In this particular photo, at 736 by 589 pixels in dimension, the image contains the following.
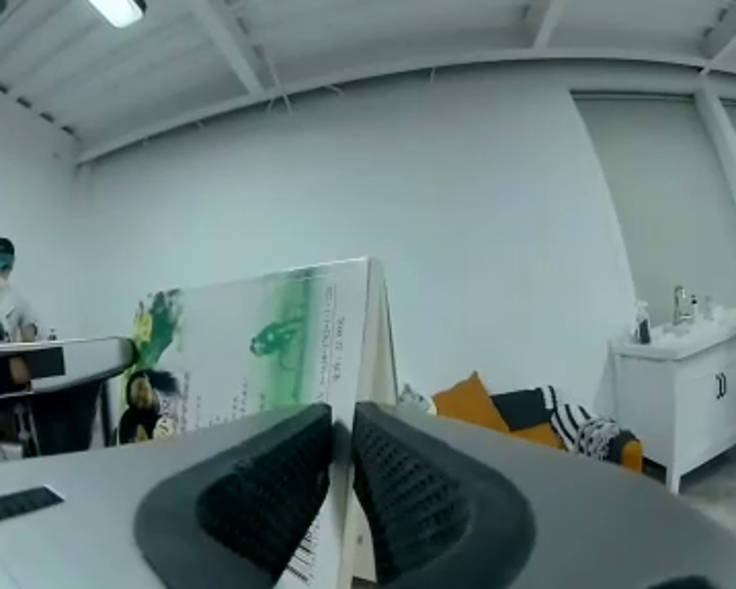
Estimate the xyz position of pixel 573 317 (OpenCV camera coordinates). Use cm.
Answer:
(119.4, 15.5, 165.9)

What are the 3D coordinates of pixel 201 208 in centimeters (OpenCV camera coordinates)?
(-117.0, -58.9, 192.6)

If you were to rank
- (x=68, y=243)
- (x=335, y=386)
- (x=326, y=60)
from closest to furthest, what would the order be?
(x=335, y=386) < (x=326, y=60) < (x=68, y=243)

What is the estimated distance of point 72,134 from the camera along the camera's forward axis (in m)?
1.807

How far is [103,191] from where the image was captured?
6.717 ft

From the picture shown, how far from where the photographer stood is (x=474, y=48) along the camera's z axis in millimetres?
1607

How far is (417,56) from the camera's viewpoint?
5.373 ft

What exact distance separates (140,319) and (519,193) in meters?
2.000

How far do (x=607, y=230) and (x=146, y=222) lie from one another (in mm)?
3220

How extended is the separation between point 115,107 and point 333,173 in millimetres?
1910

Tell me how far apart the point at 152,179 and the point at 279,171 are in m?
1.131

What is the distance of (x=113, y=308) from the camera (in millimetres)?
1939

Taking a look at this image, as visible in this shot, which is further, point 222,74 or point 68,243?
point 68,243

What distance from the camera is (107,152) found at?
208.5 cm

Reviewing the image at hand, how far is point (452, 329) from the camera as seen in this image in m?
1.722

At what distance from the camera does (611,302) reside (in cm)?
163.8

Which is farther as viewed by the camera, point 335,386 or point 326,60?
point 326,60

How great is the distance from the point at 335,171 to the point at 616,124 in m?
2.201

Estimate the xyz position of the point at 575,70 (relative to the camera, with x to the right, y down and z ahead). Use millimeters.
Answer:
(1612, -1611, 1745)

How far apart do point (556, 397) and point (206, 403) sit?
6.162 ft

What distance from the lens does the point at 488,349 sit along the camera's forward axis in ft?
5.557

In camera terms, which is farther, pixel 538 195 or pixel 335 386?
pixel 538 195

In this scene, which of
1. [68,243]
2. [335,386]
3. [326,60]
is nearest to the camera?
[335,386]
